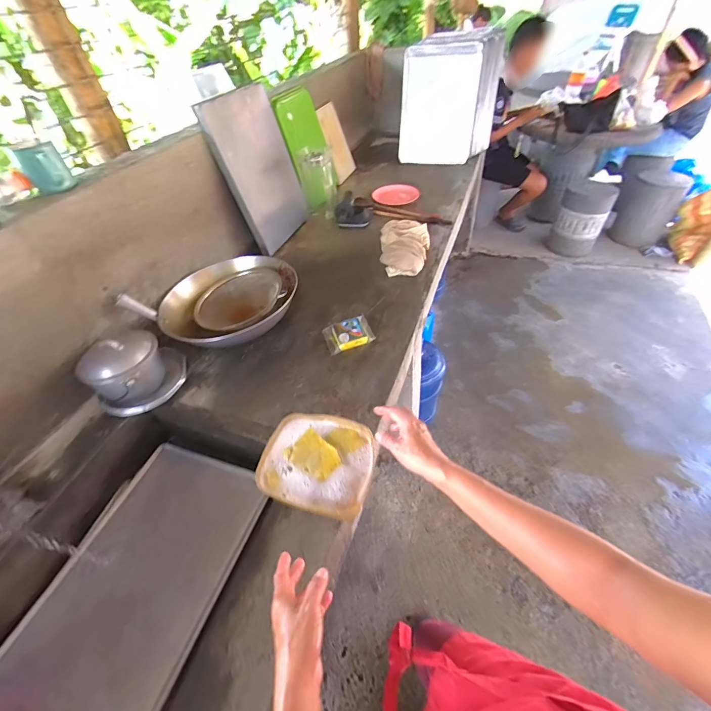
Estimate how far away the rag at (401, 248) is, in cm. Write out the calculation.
Endpoints: (404, 220), (404, 276)
Physical span ≈ 18.6 cm
Apparent span = 276 − 220 = 56 px
Focal length ≈ 350 px
Depth = focal length × physical span / apparent span = 350 × 18.6 / 56 = 116.3 cm
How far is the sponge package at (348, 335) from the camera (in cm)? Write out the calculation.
Endpoints: (325, 342), (370, 327)
Physical span ≈ 12.5 cm
Apparent span = √((370 − 325)² + (342 − 327)²) = 47 px
Depth = focal length × physical span / apparent span = 350 × 12.5 / 47 = 93.1 cm
